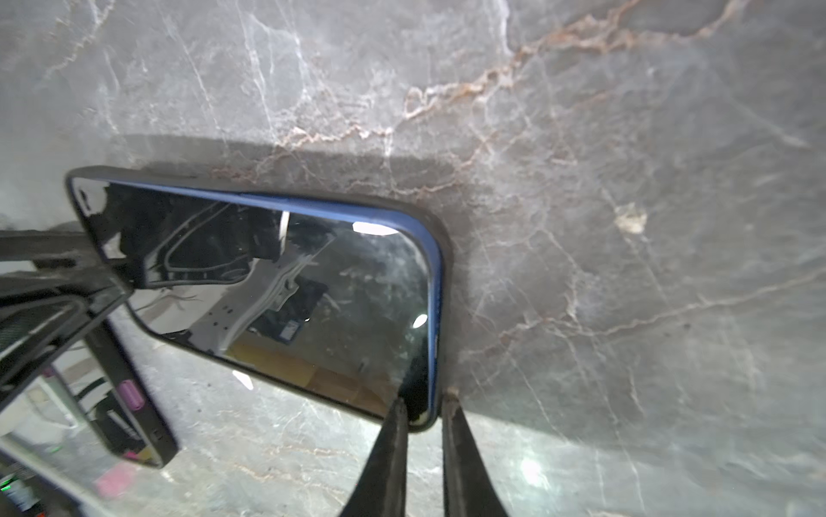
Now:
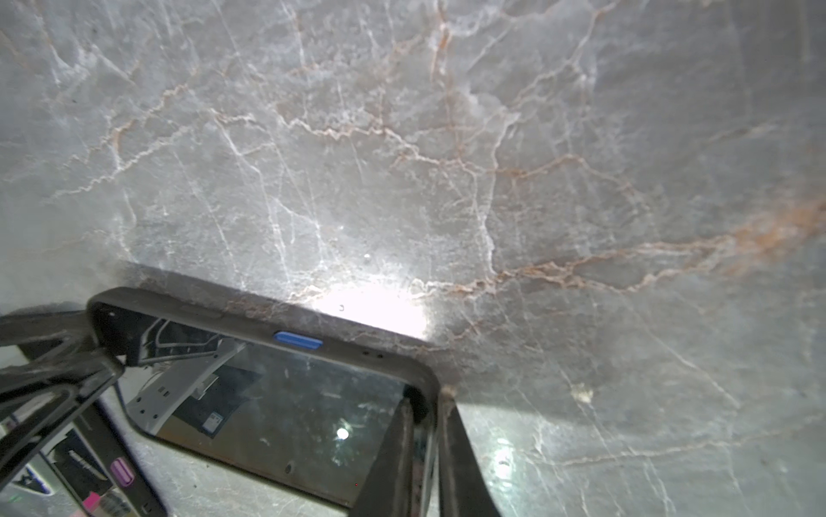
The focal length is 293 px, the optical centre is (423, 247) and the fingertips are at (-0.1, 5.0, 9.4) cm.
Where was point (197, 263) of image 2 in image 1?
[179, 127]
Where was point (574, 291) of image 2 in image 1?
[621, 56]
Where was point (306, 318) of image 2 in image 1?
[292, 175]
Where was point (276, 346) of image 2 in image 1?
[245, 200]
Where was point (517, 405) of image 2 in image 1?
[544, 252]
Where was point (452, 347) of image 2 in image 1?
[460, 180]
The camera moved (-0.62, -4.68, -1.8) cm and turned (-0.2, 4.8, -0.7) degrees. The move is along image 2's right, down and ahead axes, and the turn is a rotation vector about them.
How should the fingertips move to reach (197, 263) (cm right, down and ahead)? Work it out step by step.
Same point in image 1: (179, 127)
Lens distortion: small
Without the rotation = (179, 127) rotated by (0.2, -4.8, 0.7) degrees = (135, 113)
Shift in y = 113 - 263 = -150 px
Pixels from centre = 113 - 247 = -134 px
Depth = (focal length * move down - pixels from centre * move ahead) / shift = (293 * (-4.68) - (-134) * (-1.8)) / (-150) = (-1371.24 - 241.2) / (-150) = -1612.44 / (-150) = 10.7 cm
Right of the camera = (x - centre x) * depth / focal length = (197 - 423) * 10.7 / 293 = -8.3 cm
Down from the camera = (y - centre y) * depth / focal length = (263 - 247) * 10.7 / 293 = 0.6 cm
Offset = (right, down, depth) - fingertips = (-8.3, 0.6, 10.7) - (-0.1, 5.0, 9.4) = (-8.2, -4.4, 1.3) cm
Is that point where the fingertips would close? no
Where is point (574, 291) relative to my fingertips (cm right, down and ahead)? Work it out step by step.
Same point in image 1: (621, 56)
Lens distortion: small
Without the rotation = (621, 56) rotated by (0.2, -4.8, 0.7) degrees = (590, 66)
Shift in y = 66 - 291 = -225 px
Pixels from centre = 66 - 247 = -181 px
Depth = (focal length * move down - pixels from centre * move ahead) / shift = (293 * (-4.68) - (-181) * (-1.8)) / (-225) = (-1371.24 - 325.8) / (-225) = -1697.04 / (-225) = 7.5 cm
Right of the camera = (x - centre x) * depth / focal length = (574 - 423) * 7.5 / 293 = 3.9 cm
Down from the camera = (y - centre y) * depth / focal length = (291 - 247) * 7.5 / 293 = 1.1 cm
Offset = (right, down, depth) - fingertips = (3.9, 1.1, 7.5) - (-0.1, 5.0, 9.4) = (4.0, -3.9, -1.9) cm
Is that point where the fingertips would close? no
